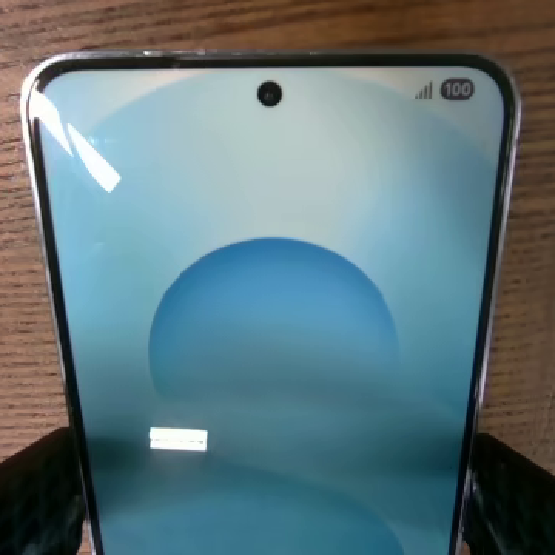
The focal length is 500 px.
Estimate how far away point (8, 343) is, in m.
0.092
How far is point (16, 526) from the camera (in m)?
0.074
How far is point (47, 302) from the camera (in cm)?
9.0
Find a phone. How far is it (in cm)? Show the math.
Position in the image: (270, 187)
Opposite edges: (53, 303), (491, 303)
Size in pixels = 491 - 53 = 438 px
Real size ≈ 6.9 cm
Depth = focal length · real size / size in pixels = 500 · 6.9 / 438 = 7.9 cm
